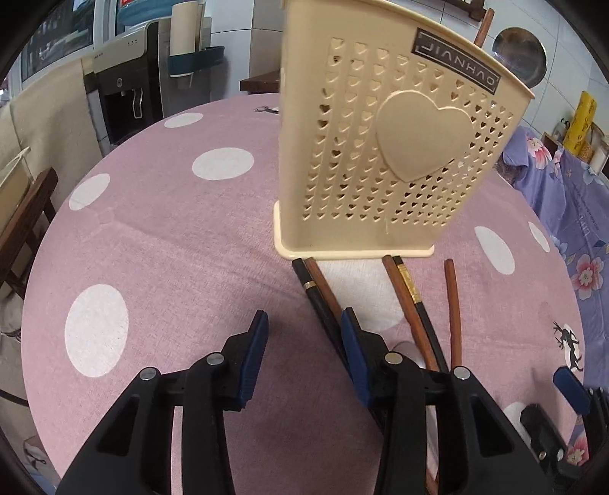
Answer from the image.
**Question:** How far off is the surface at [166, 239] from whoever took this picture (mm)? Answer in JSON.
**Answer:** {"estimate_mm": 158}

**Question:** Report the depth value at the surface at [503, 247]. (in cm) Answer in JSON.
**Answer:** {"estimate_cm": 20.4}

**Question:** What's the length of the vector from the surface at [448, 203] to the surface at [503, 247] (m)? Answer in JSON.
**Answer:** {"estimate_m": 0.161}

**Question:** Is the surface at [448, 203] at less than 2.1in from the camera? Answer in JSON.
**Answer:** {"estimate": false}

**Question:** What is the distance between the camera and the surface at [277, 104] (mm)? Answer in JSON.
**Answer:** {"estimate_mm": 373}

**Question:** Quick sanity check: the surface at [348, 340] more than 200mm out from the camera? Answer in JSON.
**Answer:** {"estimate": false}

